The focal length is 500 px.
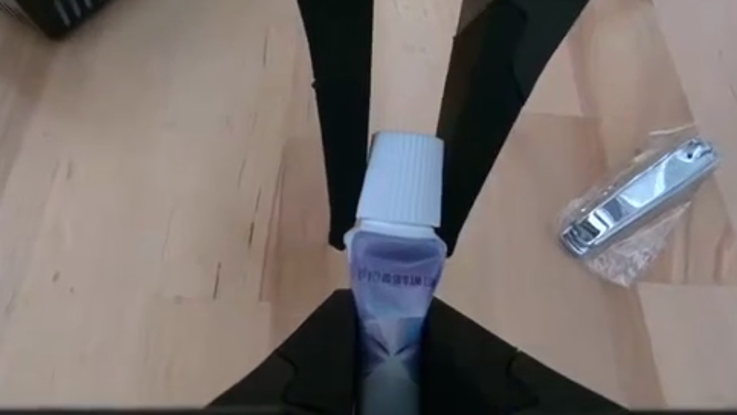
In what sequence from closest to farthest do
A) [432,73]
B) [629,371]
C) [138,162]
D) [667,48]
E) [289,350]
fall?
[289,350] → [629,371] → [138,162] → [432,73] → [667,48]

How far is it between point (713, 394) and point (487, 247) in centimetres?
9.1

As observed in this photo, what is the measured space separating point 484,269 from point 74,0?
0.212 m

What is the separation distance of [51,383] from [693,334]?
227 millimetres

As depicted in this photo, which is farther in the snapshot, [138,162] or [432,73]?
[432,73]

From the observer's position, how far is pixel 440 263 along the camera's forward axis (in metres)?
0.093

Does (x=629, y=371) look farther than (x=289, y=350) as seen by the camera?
Yes

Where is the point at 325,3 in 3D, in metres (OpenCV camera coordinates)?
(-0.008, -0.037, 0.092)

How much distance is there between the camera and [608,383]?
17.4 centimetres

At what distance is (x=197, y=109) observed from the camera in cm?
21.3

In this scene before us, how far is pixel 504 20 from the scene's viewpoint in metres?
0.093

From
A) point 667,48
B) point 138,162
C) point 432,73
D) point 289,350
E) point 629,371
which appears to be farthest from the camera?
point 667,48

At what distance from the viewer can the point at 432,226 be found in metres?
0.095

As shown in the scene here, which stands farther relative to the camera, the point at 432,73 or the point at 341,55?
the point at 432,73

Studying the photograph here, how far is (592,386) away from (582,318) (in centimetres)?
2.4

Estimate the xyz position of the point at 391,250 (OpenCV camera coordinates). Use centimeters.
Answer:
(0.4, 0.8, 9.1)

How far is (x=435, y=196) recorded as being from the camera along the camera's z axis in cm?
9.7

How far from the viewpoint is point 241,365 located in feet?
0.539

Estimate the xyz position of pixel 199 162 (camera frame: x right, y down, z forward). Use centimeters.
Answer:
(-7.0, -1.8, 20.1)

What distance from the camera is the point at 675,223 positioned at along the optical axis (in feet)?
0.682

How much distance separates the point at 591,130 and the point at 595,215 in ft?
0.157

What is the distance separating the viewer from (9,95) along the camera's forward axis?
20.8 centimetres

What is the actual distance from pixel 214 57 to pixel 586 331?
19.5 centimetres
